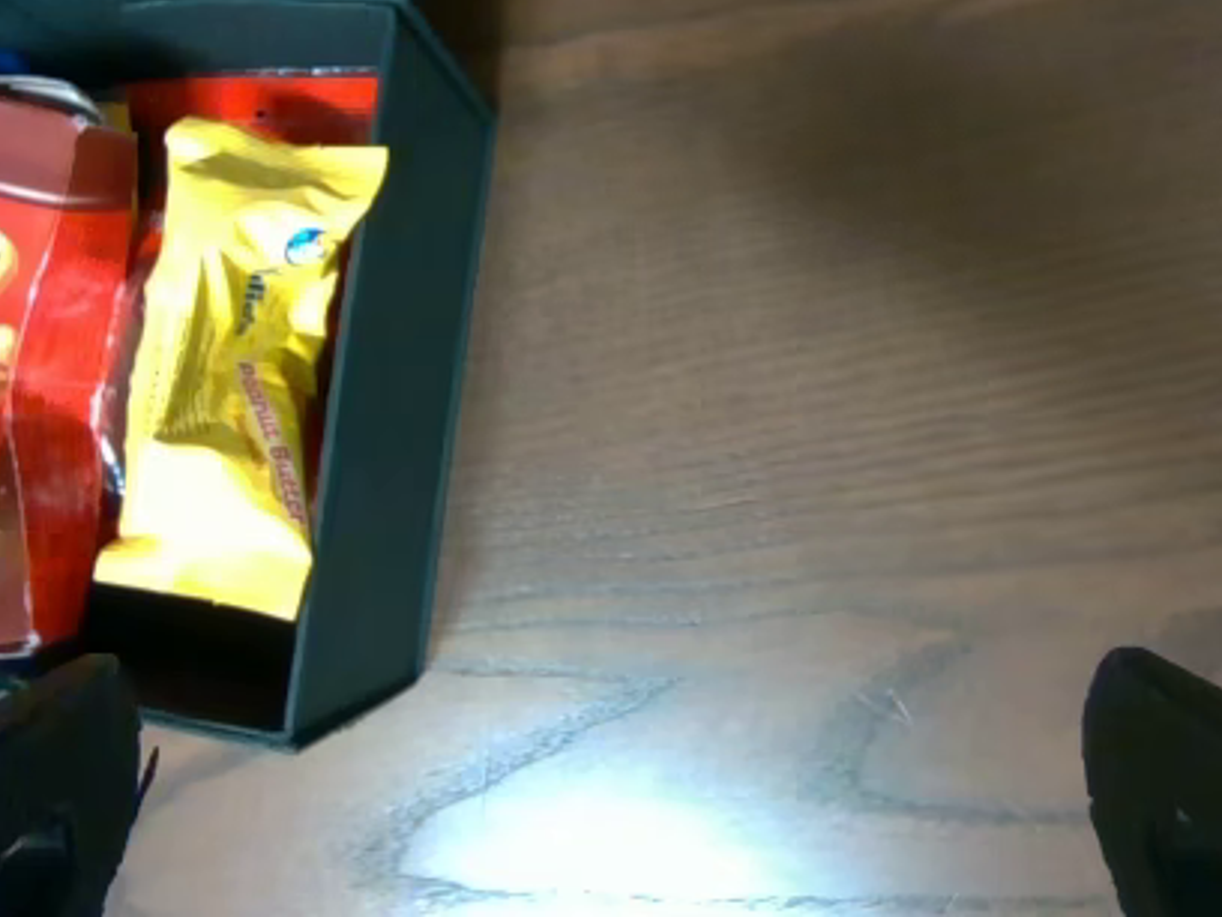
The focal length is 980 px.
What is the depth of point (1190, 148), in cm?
27.5
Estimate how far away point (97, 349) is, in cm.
25.8
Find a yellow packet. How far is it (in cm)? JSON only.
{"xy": [268, 199], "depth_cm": 23.3}
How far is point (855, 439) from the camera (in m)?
0.283
